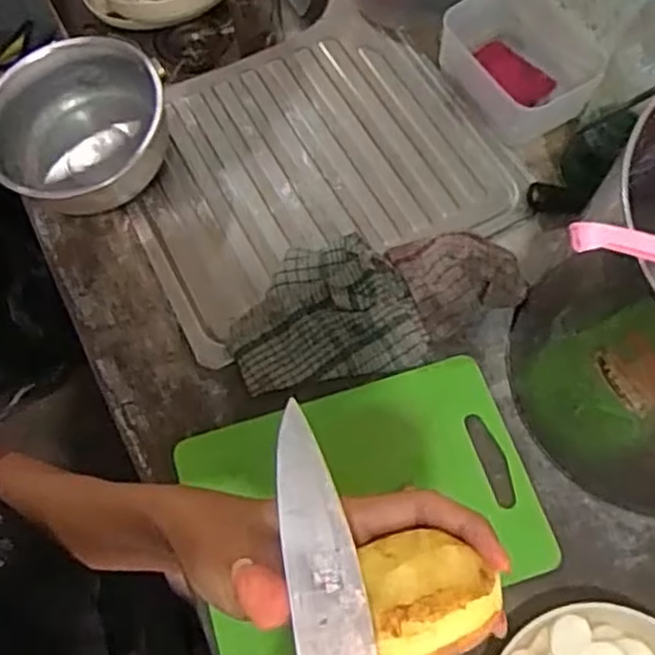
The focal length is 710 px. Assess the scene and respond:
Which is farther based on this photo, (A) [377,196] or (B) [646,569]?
(A) [377,196]

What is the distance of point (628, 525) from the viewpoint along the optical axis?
2.112 feet

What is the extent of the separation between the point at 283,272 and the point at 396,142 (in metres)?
0.221

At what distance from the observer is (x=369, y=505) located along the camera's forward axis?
12.87 inches

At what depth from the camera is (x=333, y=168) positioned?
77.8cm

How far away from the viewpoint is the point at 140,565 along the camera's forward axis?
1.274 ft

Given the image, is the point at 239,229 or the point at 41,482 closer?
the point at 41,482

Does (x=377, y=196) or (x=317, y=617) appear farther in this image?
(x=377, y=196)

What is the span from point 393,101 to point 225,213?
246mm

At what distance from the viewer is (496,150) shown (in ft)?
2.583

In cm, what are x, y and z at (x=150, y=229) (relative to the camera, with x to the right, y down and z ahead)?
(-18.5, -10.3, 73.3)

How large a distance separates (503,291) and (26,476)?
45.4 cm

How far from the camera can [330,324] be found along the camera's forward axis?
677mm

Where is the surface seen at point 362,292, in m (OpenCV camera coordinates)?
(0.033, -0.035, 0.687)

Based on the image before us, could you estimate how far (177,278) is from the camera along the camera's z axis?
71.0 centimetres

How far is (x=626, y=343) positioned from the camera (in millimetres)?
485

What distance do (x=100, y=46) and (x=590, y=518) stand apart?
65.7 centimetres

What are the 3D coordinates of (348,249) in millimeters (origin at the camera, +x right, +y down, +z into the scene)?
(21, -79, 709)

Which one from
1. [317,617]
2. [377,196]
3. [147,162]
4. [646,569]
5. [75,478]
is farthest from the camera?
[377,196]

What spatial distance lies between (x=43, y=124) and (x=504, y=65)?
1.705 ft

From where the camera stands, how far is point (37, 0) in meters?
0.831

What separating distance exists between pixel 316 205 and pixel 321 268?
0.083m

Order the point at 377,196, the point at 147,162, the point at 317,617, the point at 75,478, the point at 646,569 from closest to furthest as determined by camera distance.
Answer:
the point at 317,617 < the point at 75,478 < the point at 646,569 < the point at 147,162 < the point at 377,196
